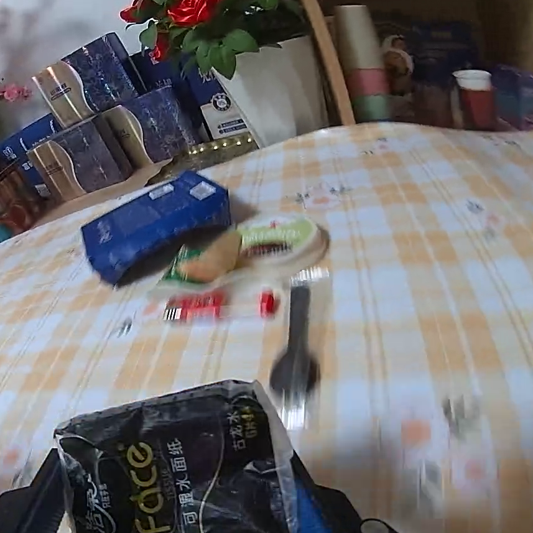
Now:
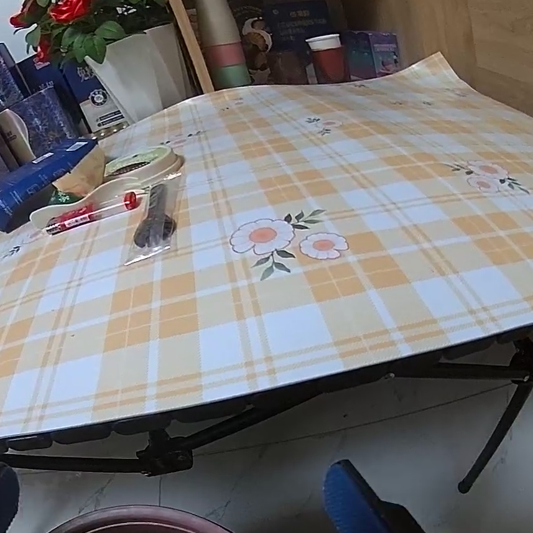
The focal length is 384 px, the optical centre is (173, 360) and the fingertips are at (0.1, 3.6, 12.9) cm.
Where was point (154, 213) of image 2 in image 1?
[295, 344]
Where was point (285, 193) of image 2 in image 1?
[447, 355]
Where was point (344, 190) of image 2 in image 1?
[510, 366]
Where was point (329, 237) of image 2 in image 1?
[481, 461]
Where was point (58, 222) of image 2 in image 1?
[179, 310]
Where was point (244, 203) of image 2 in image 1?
[400, 358]
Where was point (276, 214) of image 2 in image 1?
[435, 395]
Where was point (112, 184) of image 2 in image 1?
[247, 276]
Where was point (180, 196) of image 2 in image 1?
[326, 317]
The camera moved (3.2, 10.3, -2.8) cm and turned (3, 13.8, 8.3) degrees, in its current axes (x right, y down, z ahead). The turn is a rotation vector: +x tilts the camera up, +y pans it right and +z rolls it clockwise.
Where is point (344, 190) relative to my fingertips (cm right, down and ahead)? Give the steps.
In image 1: (510, 366)
Lens distortion: too large to triangulate
Depth ≈ 22.2 cm
Right of the camera ≈ 11.6 cm
Down from the camera ≈ -11.4 cm
From the fingertips = (right, down, depth) - fingertips = (11.6, -11.4, 22.2) - (0.1, 3.6, 12.9) = (11.5, -15.0, 9.3) cm
Would the fingertips close on that exact spot? no
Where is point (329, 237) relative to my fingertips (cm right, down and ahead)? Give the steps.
In image 1: (481, 461)
Lens distortion: too large to triangulate
Depth ≈ 19.1 cm
Right of the camera ≈ 8.6 cm
Down from the camera ≈ -6.7 cm
From the fingertips = (right, down, depth) - fingertips = (8.6, -6.7, 19.1) - (0.1, 3.6, 12.9) = (8.5, -10.3, 6.2) cm
Would the fingertips close on that exact spot? no
